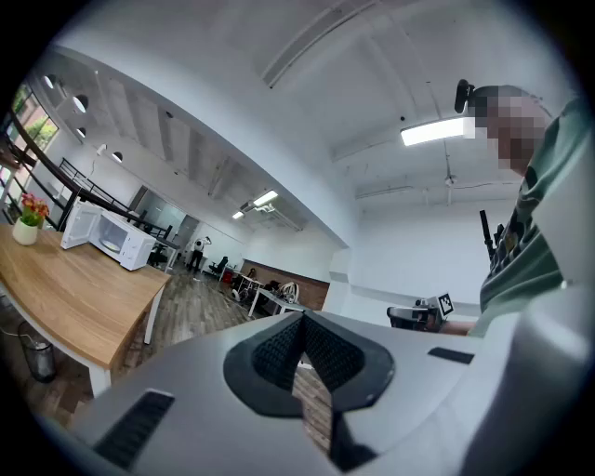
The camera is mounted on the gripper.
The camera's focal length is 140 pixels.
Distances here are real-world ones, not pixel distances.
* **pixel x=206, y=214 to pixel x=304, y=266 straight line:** 475.0 centimetres
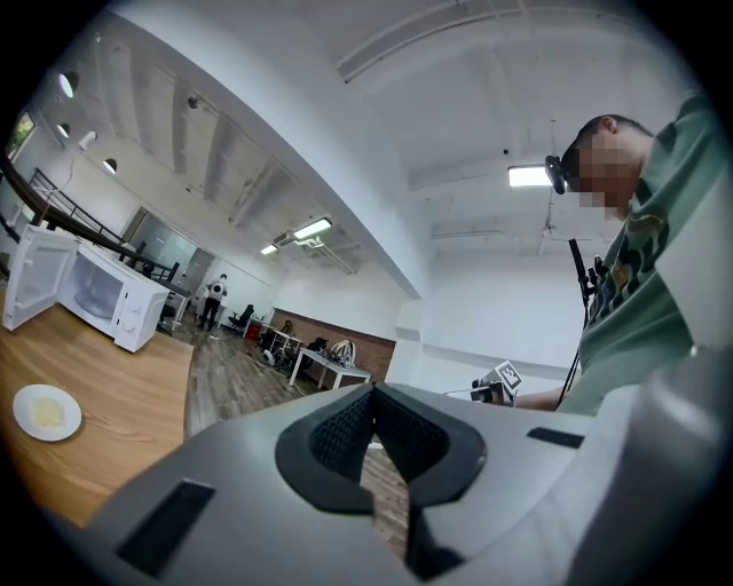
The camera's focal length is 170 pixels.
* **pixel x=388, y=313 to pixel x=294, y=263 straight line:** 416.3 centimetres
